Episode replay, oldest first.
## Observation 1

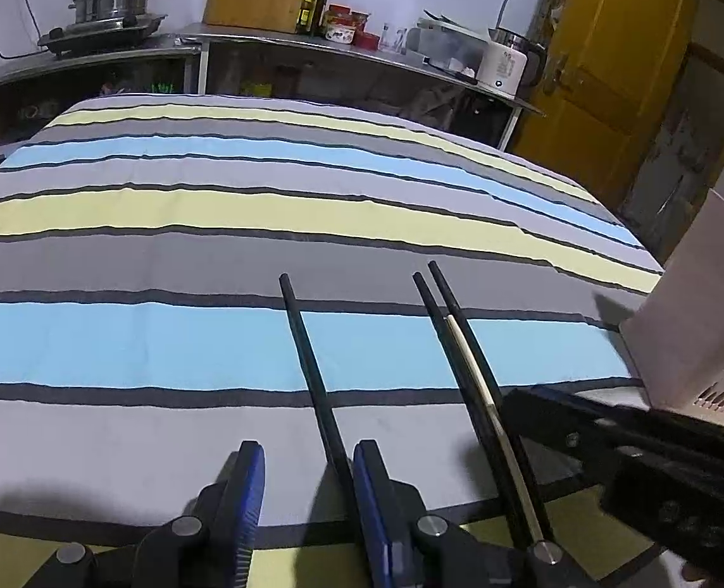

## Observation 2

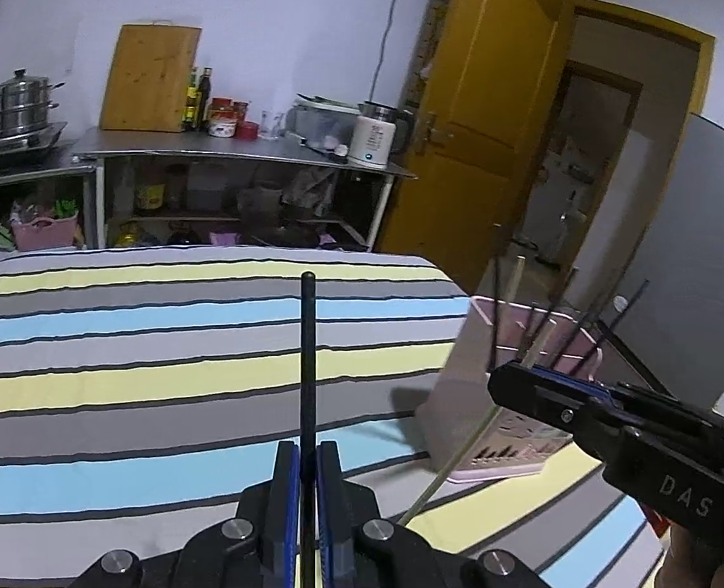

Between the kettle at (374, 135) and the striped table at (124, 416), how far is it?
1.255 m
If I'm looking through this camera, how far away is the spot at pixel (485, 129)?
1.631 m
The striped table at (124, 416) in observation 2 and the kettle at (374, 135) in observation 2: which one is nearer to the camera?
the striped table
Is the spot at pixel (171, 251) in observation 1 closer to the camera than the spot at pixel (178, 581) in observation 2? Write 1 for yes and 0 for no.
0
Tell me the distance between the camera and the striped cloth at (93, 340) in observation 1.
0.129 m
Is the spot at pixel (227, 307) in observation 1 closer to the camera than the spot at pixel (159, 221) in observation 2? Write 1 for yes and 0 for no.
1
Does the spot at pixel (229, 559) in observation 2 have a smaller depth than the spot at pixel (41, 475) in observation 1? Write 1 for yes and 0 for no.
1
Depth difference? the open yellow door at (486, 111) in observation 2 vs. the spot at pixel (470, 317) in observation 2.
1.252 m
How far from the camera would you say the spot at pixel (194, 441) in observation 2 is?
0.279 m
